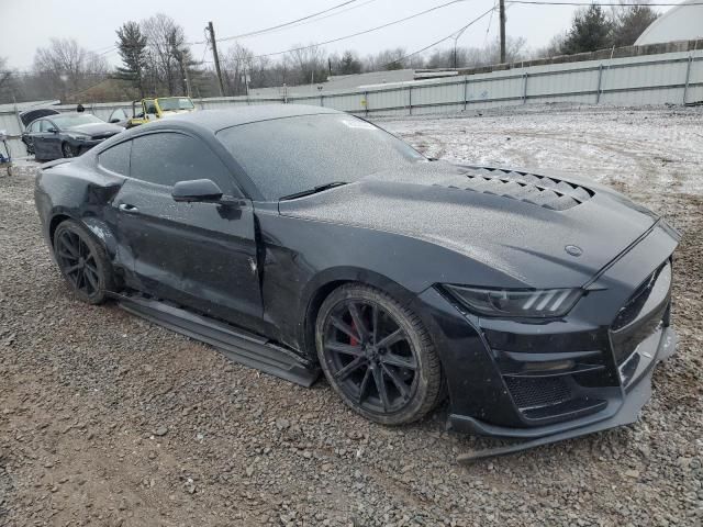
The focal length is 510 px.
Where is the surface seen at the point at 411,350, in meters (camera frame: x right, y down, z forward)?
(0.27, 0.40, 2.30)

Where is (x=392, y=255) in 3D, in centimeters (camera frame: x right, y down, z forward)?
(18, -4, 227)

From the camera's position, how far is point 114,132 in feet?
45.8

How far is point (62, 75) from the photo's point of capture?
66.9m

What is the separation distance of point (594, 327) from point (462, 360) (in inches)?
20.9

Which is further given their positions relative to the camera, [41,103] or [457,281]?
[41,103]

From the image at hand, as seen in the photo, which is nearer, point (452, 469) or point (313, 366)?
point (452, 469)

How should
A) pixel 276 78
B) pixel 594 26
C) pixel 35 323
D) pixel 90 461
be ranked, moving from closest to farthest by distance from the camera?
pixel 90 461
pixel 35 323
pixel 594 26
pixel 276 78

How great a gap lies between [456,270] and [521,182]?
110cm

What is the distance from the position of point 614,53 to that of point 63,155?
20.5 metres

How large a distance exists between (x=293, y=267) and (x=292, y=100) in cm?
2794

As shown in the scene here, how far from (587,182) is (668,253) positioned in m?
0.86

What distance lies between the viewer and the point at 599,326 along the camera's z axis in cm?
202

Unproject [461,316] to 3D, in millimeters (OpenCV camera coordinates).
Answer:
(452, 218, 2080)

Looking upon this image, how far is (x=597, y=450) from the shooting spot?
227cm

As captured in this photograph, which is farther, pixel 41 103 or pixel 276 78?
pixel 276 78

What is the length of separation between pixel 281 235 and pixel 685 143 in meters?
9.98

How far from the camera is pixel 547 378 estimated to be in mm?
2076

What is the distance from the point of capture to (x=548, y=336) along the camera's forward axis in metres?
2.01

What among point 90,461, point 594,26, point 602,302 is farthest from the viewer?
point 594,26

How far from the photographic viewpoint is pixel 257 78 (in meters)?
68.8

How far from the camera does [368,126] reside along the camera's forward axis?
3908 mm

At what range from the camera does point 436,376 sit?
225cm
